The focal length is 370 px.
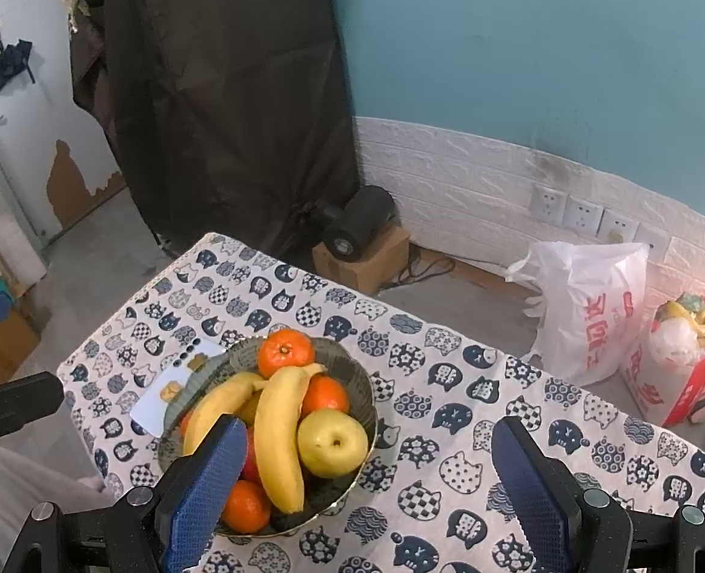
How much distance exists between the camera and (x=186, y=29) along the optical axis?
1.716 ft

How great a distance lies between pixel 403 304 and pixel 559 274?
440 mm

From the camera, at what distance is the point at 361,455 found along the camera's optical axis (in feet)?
0.922

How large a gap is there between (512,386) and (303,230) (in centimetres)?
75.9

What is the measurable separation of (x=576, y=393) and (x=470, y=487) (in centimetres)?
15.4

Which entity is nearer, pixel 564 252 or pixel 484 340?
pixel 564 252

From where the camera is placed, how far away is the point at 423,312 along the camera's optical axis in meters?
0.976

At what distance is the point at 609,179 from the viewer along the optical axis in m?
0.615

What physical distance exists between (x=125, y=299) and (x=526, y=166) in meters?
1.411

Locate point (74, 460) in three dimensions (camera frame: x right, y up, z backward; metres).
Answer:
(-0.843, -0.485, -0.792)

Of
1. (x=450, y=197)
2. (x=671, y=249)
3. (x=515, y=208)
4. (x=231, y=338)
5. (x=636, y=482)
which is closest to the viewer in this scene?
(x=636, y=482)

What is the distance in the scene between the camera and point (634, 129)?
51.8 centimetres

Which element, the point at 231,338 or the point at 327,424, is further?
the point at 231,338

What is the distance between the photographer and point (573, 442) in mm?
305

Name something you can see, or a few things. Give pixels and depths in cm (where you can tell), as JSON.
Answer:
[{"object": "phone", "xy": [168, 400]}, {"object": "tablecloth", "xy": [447, 539], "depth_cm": 26.2}, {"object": "bowl", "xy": [353, 375], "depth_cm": 38.4}]

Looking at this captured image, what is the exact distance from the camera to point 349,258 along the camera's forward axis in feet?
3.184

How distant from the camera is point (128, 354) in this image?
0.501 meters

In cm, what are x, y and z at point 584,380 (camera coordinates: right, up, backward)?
(51.5, -19.8, -69.3)
